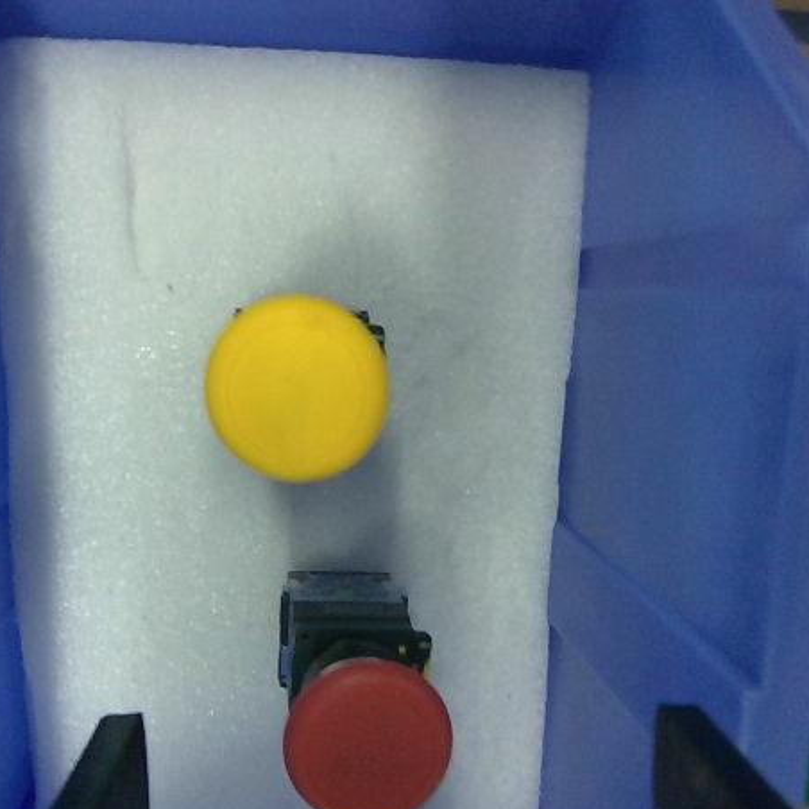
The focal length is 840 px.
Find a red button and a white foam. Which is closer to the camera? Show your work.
Red button: pixel (369, 723), depth ≈ 21.1 cm
White foam: pixel (183, 187), depth ≈ 24.9 cm
Compare the depths: 21.1 < 24.9
Answer: red button
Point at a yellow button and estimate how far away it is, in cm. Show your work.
Location: (298, 371)
Edge pixels: (298, 296), (298, 480)
Size in the image = 480 - 296 = 184 px
Actual size ≈ 4.0 cm
Depth = focal length · actual size / size in the image = 840 · 4.0 / 184 = 18.3 cm
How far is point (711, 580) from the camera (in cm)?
18.6
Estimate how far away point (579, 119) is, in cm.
25.0
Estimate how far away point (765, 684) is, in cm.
16.6
